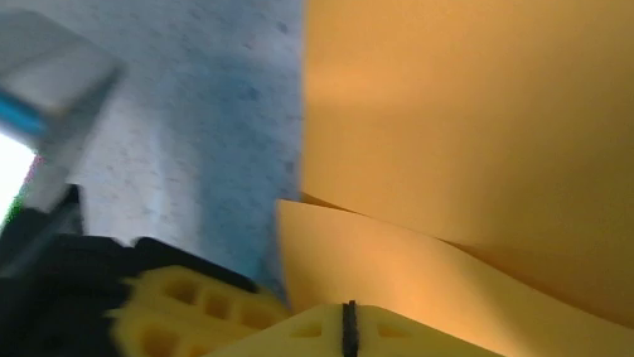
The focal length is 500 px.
Q: In this image, is the paper sheet located at (343,256) less than 6.5 cm from the tips of the fingers?
A. No B. Yes
A: B
